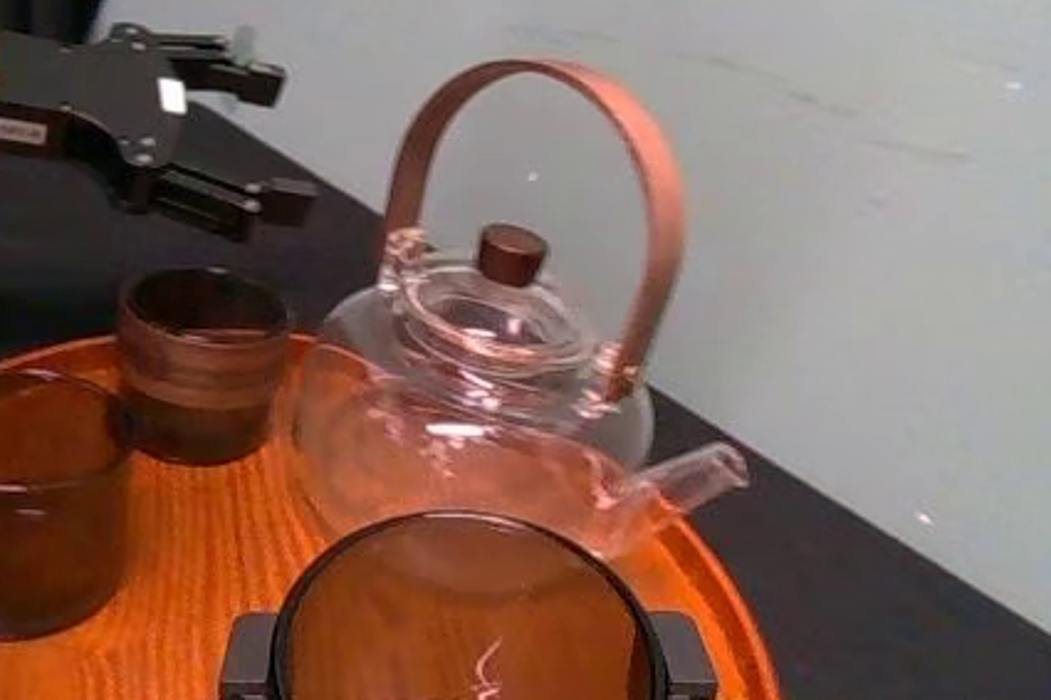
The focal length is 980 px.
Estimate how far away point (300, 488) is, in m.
0.403
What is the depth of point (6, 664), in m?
0.292
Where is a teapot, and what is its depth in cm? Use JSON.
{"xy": [463, 389], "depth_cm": 34.9}
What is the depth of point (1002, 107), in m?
0.427
